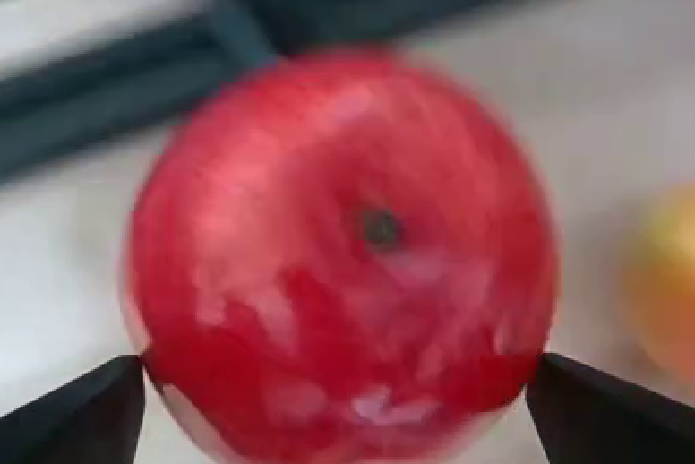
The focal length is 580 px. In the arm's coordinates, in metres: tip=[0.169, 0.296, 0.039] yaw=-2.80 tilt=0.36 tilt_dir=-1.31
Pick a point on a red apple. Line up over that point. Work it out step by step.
Red apple: pixel (341, 267)
Spot straight below the gripper: (336, 383)
Offset right in the picture ~ -0.001 m
Offset up in the picture ~ 0.021 m
Picture right, in the arm's axes = (cos(yaw), sin(yaw)) = (cos(-2.80), sin(-2.80)) = (-0.942, -0.335)
Picture up, in the arm's axes = (-sin(yaw), cos(yaw)) = (0.335, -0.942)
Move = offset right * picture right + offset up * picture up = -0.001 * (-0.942, -0.335) + 0.021 * (0.335, -0.942) = (0.008, -0.019) m
Goal = tip + move = (0.169, 0.296) + (0.008, -0.019) = (0.177, 0.277) m
Distance to move = sqrt(0.008**2 + (-0.019)**2) = 0.021 m
Lined up before the move (within 0.02 m)? 0.021 >= 0.02, so no
